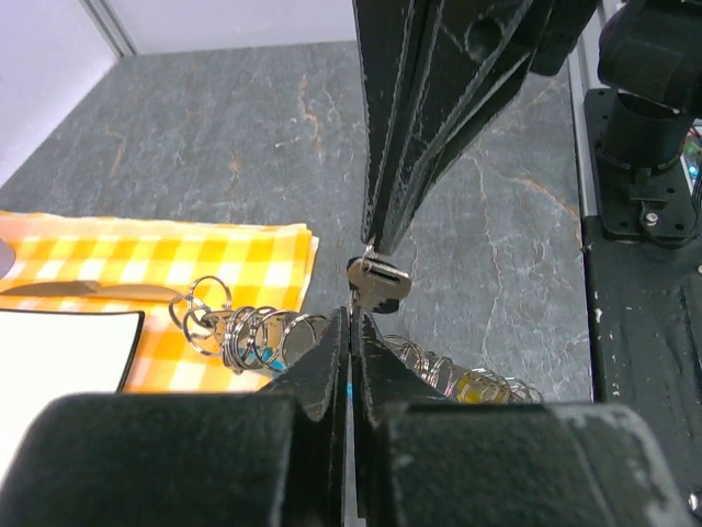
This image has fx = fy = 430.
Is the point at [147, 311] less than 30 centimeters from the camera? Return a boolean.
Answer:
false
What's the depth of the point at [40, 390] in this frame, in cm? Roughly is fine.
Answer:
35 centimeters.
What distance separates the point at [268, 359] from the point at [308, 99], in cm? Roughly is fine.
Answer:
approx 46 centimeters
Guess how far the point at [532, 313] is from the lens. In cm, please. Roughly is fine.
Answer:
Roughly 33 centimeters.
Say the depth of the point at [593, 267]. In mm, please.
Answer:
It's roughly 343 millimeters from the lens.
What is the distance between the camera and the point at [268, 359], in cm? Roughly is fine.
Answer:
It's 16 centimeters away.
